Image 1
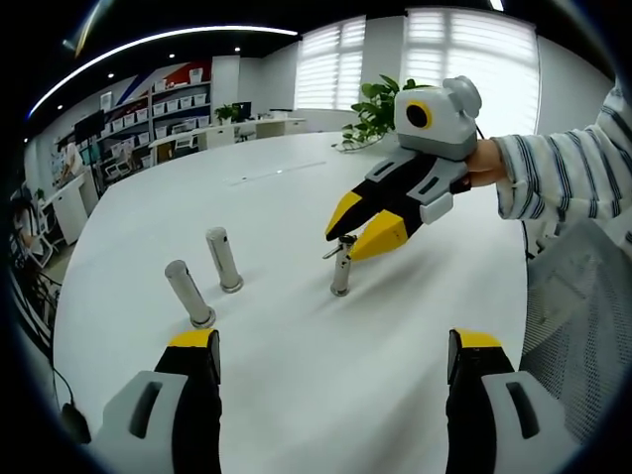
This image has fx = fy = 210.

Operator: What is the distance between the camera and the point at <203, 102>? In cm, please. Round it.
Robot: 351 centimeters.
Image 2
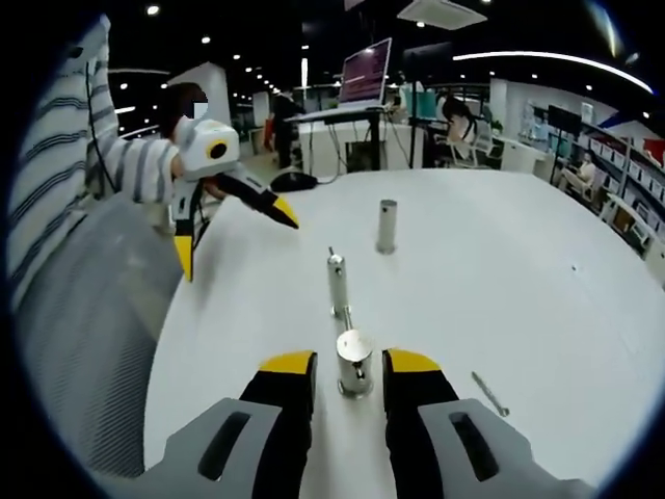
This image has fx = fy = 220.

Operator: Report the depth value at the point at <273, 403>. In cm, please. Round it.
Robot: 6 centimeters.
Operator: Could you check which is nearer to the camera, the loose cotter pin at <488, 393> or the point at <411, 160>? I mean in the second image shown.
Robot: The loose cotter pin at <488, 393>.
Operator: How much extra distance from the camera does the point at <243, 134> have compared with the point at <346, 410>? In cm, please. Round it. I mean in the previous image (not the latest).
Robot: 385 centimeters.
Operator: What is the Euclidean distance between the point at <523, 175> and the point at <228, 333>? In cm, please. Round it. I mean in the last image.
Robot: 105 centimeters.
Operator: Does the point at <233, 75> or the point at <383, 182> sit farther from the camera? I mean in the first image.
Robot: The point at <233, 75>.
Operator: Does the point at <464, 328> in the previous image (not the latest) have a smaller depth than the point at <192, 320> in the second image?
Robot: Yes.
